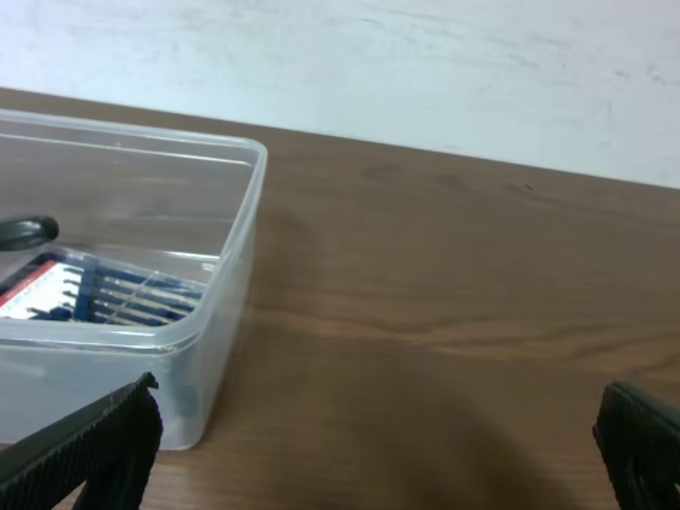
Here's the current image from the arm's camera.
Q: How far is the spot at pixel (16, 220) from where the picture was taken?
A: Looks like 12.6 in.
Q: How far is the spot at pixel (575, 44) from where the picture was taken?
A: Looks like 19.6 in.
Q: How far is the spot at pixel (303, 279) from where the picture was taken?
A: Looks like 14.3 in.
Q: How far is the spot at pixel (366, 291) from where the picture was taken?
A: Looks like 14.1 in.
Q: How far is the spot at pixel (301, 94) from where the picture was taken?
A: Looks like 22.0 in.
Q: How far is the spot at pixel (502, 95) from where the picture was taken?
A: Looks like 21.2 in.
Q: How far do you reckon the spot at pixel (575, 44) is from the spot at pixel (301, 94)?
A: roughly 12.7 in
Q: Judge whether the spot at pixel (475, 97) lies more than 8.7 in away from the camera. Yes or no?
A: Yes.
